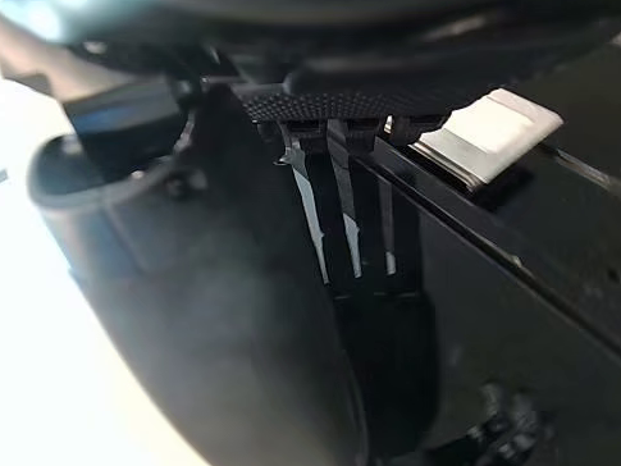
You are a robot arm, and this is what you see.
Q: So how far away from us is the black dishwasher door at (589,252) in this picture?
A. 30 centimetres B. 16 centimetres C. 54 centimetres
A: B.
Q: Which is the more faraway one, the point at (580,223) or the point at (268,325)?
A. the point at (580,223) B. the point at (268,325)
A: A.
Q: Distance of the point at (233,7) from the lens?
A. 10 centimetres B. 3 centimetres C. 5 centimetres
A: C.
